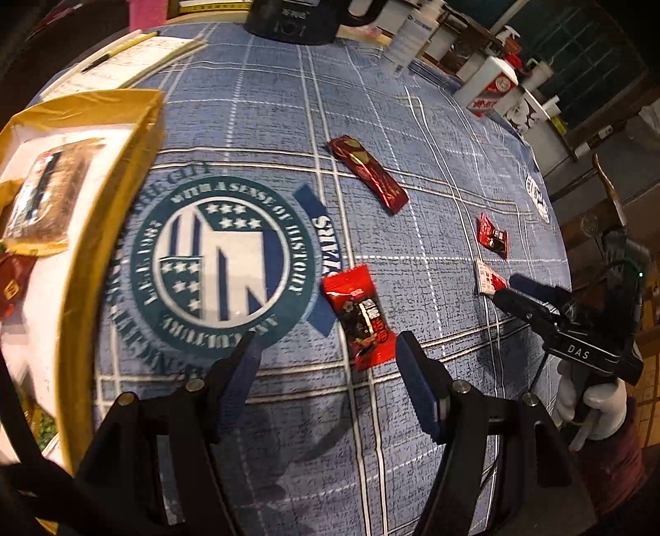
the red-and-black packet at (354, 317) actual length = 2.5in
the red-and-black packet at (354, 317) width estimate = 1.0in
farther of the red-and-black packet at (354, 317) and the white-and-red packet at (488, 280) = The white-and-red packet
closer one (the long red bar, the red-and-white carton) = The long red bar
